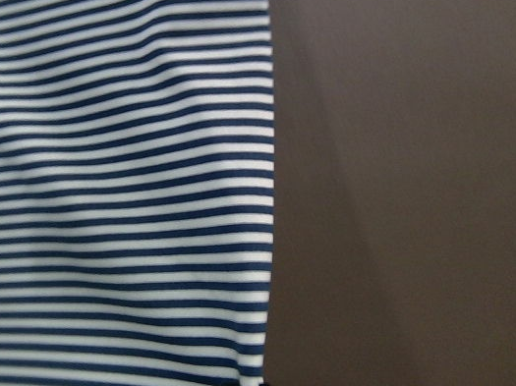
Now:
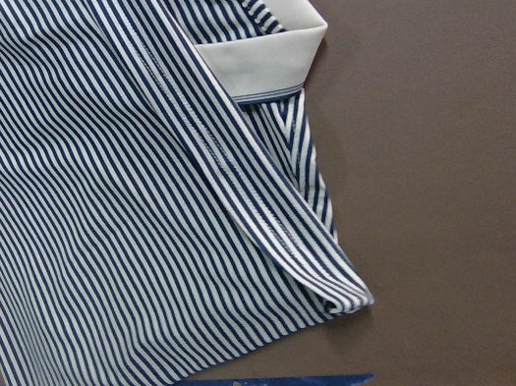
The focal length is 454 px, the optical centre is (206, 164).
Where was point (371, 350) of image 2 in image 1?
out of view
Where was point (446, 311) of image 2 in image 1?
out of view
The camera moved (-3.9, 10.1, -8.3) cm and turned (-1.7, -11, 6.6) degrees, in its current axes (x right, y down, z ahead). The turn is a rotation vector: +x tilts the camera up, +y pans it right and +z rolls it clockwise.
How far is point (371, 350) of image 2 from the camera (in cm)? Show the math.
Same point in image 1: out of view, so can't triangulate
Depth ≈ 27.7 cm
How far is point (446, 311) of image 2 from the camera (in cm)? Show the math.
Same point in image 1: out of view, so can't triangulate
Depth ≈ 26.1 cm
